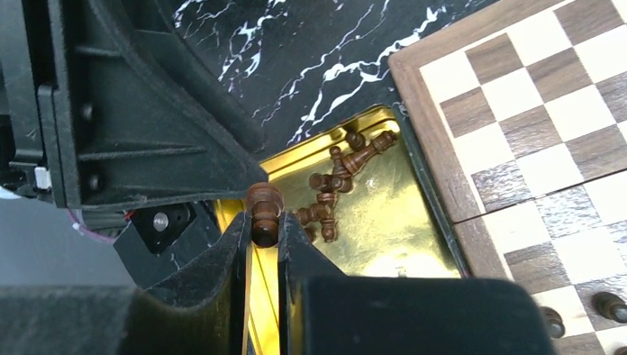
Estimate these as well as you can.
distance camera to the surface at <114, 247>: 442 millimetres
closest between the surface at <463, 32> and the surface at <420, 341>: the surface at <420, 341>
the surface at <367, 253> camera range: 332 millimetres
the surface at <611, 67> range from camera: 266 millimetres
camera range to the surface at <43, 212>: 497 millimetres
range to the surface at <436, 122>: 301 millimetres
true distance the surface at <367, 253> to the surface at <611, 67>: 213 millimetres
